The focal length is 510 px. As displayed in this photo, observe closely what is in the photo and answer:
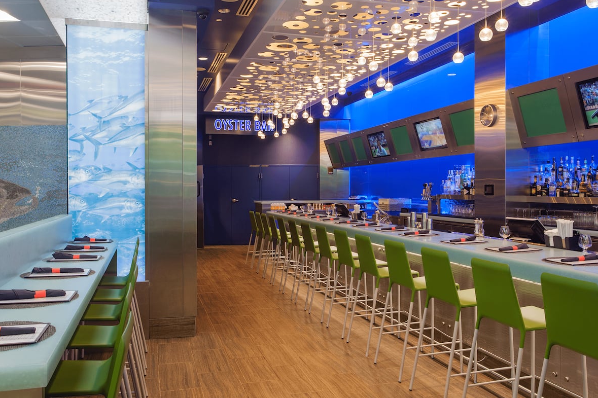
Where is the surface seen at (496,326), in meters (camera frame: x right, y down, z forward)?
(1.48, 0.96, 3.85)

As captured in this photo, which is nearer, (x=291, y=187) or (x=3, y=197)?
(x=3, y=197)

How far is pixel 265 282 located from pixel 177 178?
3.47 metres

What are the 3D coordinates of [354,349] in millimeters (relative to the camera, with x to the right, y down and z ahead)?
(506, 1369, 4652)

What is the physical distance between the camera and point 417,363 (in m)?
4.09

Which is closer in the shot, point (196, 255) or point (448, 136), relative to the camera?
point (196, 255)

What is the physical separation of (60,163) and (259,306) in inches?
114

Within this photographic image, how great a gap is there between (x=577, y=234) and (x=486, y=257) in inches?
35.7

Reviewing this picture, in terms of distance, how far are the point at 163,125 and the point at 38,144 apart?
1.36 m

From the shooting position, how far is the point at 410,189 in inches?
394

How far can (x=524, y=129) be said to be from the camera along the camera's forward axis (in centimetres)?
621

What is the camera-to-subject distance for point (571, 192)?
5.70m

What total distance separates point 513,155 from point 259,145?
26.6 feet

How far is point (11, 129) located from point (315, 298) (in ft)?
13.6

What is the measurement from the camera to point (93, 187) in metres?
5.10

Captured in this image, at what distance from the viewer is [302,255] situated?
708 centimetres

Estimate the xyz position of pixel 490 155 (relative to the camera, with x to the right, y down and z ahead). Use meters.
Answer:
(2.46, -0.56, 6.55)

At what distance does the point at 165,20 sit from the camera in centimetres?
502

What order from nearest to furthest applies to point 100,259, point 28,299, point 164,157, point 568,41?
point 28,299 < point 100,259 < point 164,157 < point 568,41

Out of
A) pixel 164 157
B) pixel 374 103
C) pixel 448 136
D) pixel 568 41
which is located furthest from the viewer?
pixel 374 103

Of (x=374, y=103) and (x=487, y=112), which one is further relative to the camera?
(x=374, y=103)

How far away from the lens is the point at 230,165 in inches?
522

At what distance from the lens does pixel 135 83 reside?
508 centimetres
